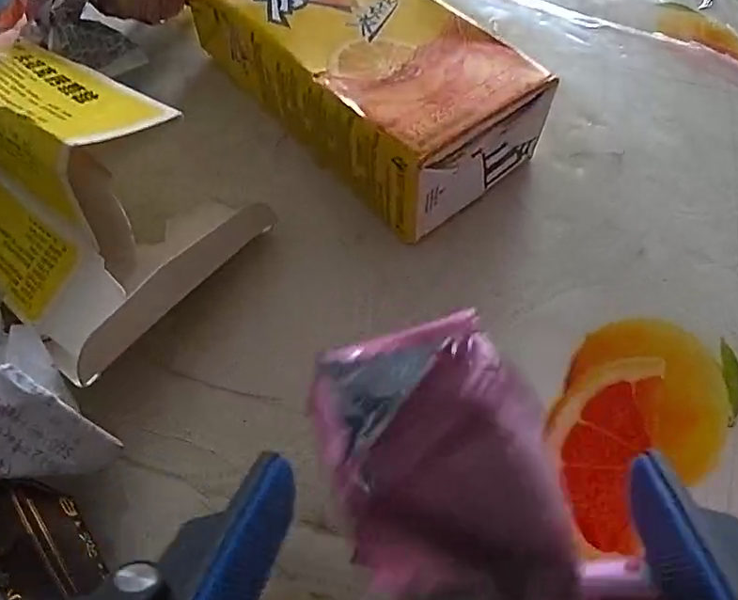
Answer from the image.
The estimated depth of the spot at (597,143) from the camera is 18.3 cm.
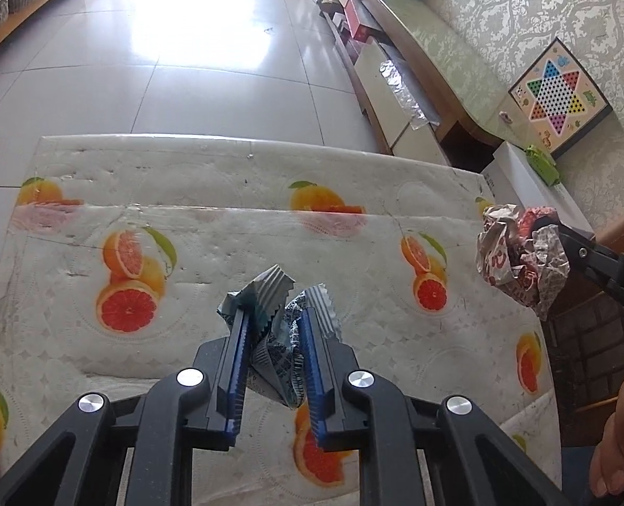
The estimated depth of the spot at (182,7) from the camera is 121.2 cm.
